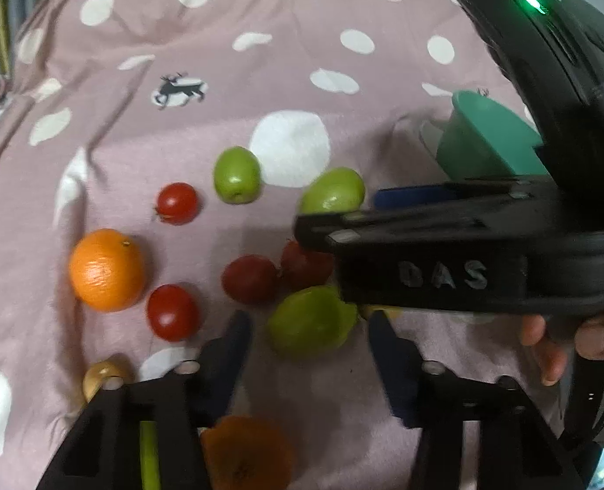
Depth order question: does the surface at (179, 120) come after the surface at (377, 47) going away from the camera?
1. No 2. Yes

1

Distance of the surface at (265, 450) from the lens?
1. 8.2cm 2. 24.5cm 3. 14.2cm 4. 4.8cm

1

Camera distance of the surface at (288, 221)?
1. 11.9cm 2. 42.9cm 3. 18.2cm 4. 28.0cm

3

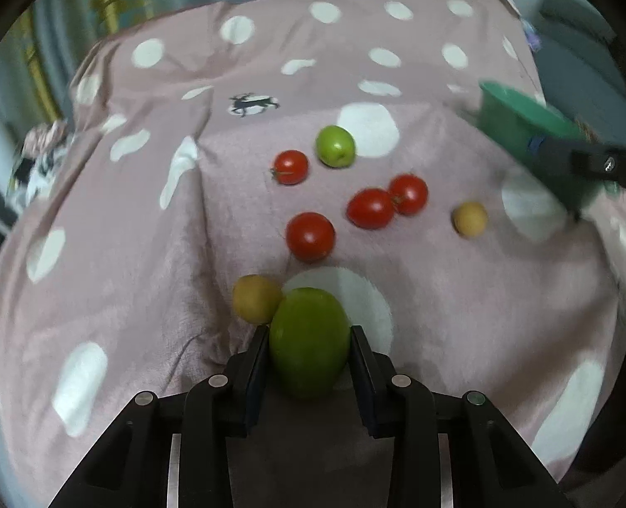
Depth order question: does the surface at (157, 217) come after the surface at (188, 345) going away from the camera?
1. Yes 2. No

1

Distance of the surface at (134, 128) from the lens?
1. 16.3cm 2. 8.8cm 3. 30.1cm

3

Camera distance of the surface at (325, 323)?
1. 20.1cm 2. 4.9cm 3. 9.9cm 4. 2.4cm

3

